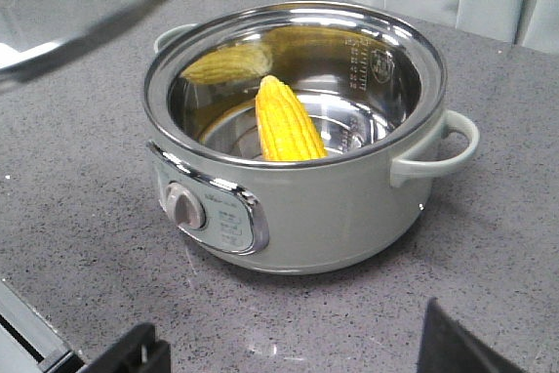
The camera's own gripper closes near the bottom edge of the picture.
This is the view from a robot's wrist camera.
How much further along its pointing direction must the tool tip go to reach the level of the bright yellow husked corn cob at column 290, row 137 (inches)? 11.8
